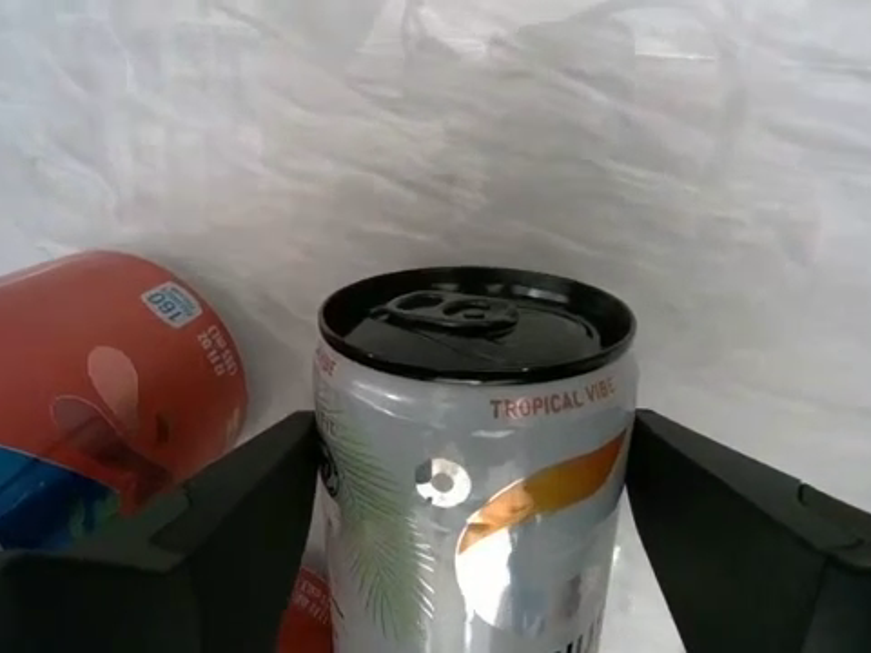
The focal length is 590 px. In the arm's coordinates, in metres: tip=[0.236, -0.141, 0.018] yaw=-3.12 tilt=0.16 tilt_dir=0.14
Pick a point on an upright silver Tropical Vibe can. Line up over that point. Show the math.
Upright silver Tropical Vibe can: at (470, 474)
Where the gripper would land: (462, 434)
Error right in the image: about 0.003 m
Error up in the image: about 0.008 m, after correcting for the viewing angle (in raw pixels, the point is below the landing spot)
Image right, in the arm's axes = (cos(yaw), sin(yaw)) = (cos(-3.12), sin(-3.12)) = (-1.000, -0.022)
Image up, in the arm's axes = (-sin(yaw), cos(yaw)) = (0.022, -1.000)
Move = error right * image right + error up * image up = 0.003 * (-1.000, -0.022) + 0.008 * (0.022, -1.000) = (-0.003, -0.008) m
Target = tip + move = (0.236, -0.141) + (-0.003, -0.008) = (0.233, -0.149) m
Distance to move = sqrt((-0.003)^2 + (-0.008)^2) = 0.009 m
Already lined up (within 0.02 m)? 0.009 < 0.02, so yes
